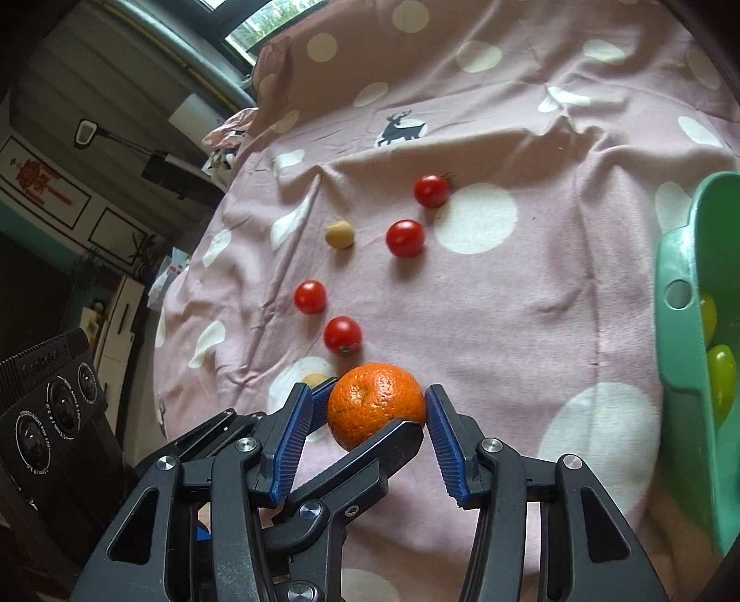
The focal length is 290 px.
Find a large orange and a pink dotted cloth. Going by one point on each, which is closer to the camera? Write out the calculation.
Large orange: pixel (373, 393), depth ≈ 10.7 cm
Pink dotted cloth: pixel (574, 122), depth ≈ 14.1 cm
Depths: 10.7 < 14.1
Answer: large orange
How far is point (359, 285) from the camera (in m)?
0.230
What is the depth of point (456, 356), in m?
0.168
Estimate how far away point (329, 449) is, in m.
0.181
